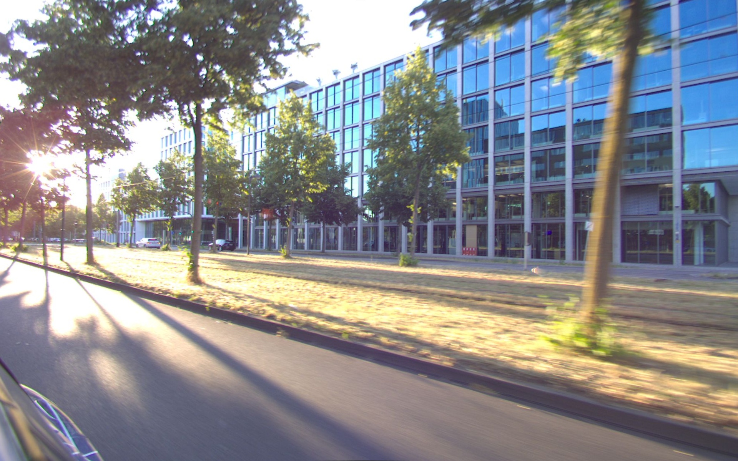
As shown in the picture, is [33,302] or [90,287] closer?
[33,302]

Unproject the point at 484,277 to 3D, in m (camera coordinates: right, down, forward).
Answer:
(4.56, 1.75, 14.36)

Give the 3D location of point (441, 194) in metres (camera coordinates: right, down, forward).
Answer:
(6.81, -2.94, 33.48)

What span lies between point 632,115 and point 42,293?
12.8m

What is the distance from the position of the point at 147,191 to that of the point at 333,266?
37.0 metres

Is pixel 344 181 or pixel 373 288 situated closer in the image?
pixel 373 288

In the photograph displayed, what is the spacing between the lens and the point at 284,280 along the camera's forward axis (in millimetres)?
12615

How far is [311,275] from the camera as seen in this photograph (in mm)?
13768

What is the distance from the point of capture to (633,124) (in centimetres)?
402

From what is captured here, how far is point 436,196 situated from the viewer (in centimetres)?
3318

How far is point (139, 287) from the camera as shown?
383 inches

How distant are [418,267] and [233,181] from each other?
18.3 metres

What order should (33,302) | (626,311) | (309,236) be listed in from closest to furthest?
(626,311), (33,302), (309,236)

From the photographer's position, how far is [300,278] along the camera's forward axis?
13.0 m

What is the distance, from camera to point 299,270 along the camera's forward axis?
52.5ft

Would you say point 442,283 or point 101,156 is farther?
point 101,156

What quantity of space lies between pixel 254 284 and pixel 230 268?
227 inches

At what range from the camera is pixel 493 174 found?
40.5 metres

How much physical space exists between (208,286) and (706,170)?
36.5 metres

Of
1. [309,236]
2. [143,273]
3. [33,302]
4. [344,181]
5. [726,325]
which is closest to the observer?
[726,325]

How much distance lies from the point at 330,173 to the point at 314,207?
3.87 metres

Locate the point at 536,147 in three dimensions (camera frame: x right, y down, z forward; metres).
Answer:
(17.07, -7.86, 37.89)

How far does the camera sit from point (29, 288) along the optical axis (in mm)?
10769
